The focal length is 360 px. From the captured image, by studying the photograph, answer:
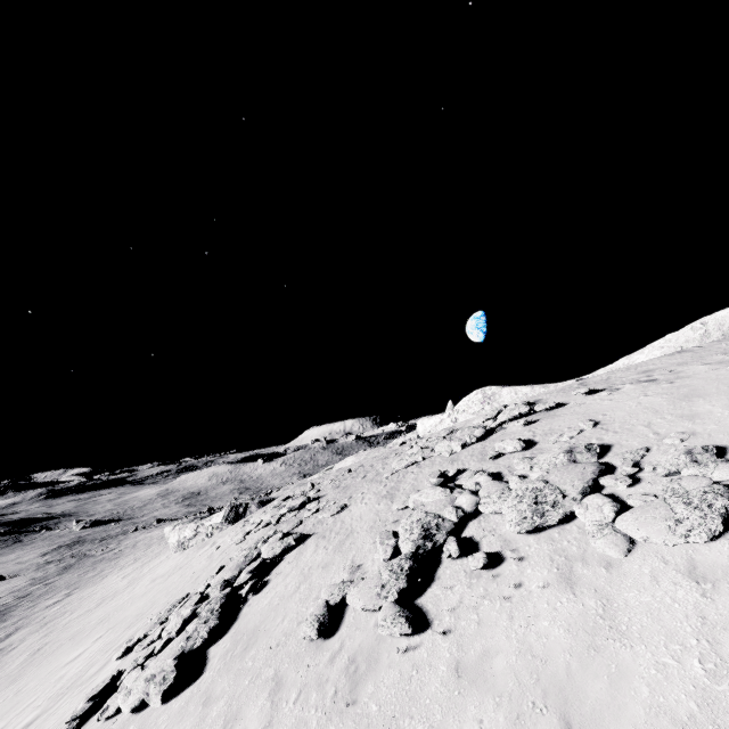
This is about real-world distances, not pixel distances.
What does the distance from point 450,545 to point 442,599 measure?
53.9 inches

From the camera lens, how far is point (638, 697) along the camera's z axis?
4.99 m

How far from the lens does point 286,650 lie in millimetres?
8922

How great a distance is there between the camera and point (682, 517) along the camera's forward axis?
6902 mm

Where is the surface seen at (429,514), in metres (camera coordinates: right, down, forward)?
(1.97, 4.50, 10.95)

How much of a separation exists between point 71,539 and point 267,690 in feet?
326

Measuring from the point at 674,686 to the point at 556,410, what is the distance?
37.7 feet

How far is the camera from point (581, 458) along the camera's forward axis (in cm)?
1016

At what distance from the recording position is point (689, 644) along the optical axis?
208 inches

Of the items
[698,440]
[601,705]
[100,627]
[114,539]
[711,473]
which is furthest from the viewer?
[114,539]

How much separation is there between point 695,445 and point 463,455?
8175 millimetres

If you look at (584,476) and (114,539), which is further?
(114,539)

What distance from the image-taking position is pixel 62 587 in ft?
122

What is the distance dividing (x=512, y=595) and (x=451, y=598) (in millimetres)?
1406

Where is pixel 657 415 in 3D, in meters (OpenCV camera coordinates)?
(8.64, 1.49, 10.73)

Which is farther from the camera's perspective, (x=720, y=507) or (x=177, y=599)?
(x=177, y=599)

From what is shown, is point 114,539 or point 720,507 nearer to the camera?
point 720,507

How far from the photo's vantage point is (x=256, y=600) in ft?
39.5

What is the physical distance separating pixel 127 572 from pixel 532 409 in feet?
128

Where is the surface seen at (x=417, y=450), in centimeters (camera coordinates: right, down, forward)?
(272, 441, 1870)

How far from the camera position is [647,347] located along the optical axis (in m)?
20.1

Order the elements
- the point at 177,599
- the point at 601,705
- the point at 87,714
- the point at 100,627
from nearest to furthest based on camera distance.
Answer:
the point at 601,705, the point at 87,714, the point at 177,599, the point at 100,627

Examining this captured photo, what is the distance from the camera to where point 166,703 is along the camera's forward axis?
30.7ft
